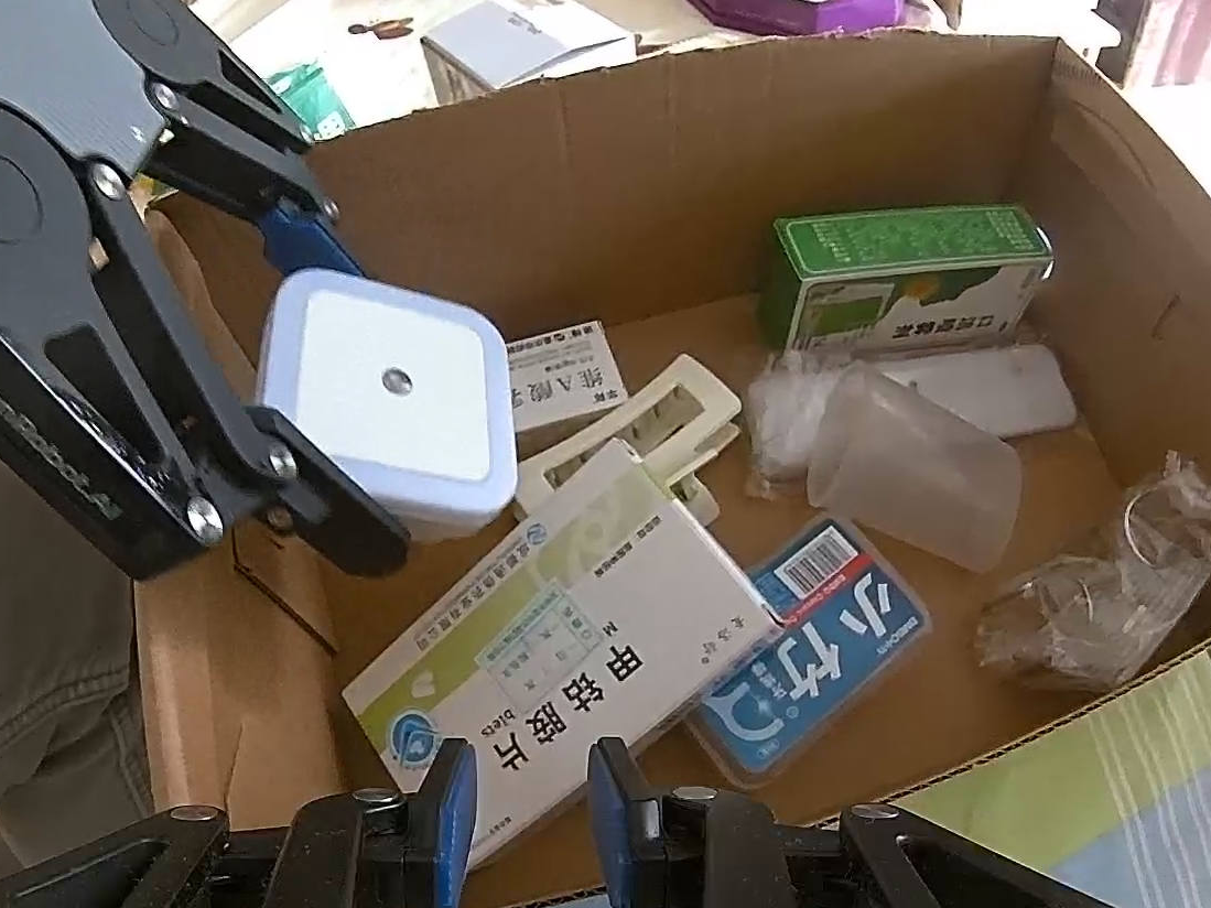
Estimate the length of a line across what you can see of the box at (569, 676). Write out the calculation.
Physical size: about 6.7 cm
Edge pixels: (472, 569), (624, 737)
Size in pixels = sqrt((624 - 472)^2 + (737 - 569)^2) = 227 px
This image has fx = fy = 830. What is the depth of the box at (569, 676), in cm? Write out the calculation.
Distance = focal length * physical size / size in pixels = 830 * 6.7 / 227 = 24.5 cm
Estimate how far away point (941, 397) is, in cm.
28.8
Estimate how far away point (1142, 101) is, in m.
1.02
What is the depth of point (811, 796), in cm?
25.1
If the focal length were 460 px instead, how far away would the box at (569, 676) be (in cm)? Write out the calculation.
Distance = focal length * physical size / size in pixels = 460 * 6.7 / 227 = 13.6 cm
